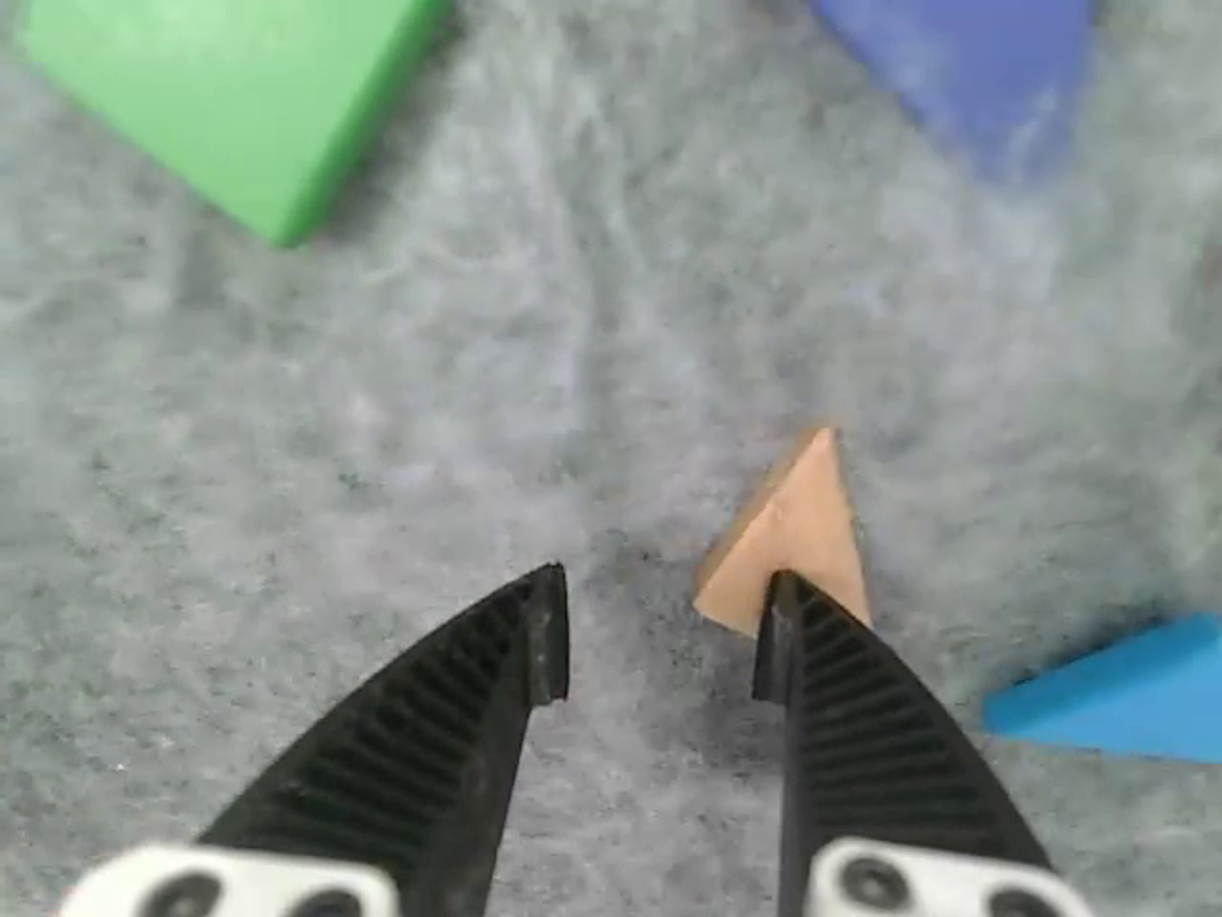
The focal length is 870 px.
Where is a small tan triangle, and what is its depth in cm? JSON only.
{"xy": [795, 526], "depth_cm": 11.9}
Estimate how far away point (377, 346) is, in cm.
11.4
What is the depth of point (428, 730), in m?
0.094
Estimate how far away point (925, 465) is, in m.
0.118
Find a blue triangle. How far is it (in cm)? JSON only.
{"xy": [1142, 696], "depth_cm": 12.2}
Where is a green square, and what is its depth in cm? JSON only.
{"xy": [252, 96], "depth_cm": 9.6}
